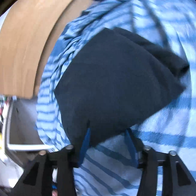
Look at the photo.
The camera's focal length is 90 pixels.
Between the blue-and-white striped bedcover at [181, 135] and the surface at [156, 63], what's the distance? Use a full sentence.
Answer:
The blue-and-white striped bedcover at [181, 135] and the surface at [156, 63] are 3.1 inches apart.
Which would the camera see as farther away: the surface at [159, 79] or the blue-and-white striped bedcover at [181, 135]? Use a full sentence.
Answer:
For the surface at [159, 79] versus the blue-and-white striped bedcover at [181, 135], the deeper object is the surface at [159, 79].
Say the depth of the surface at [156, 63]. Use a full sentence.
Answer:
From the lens, the surface at [156, 63] is about 3.1 inches away.
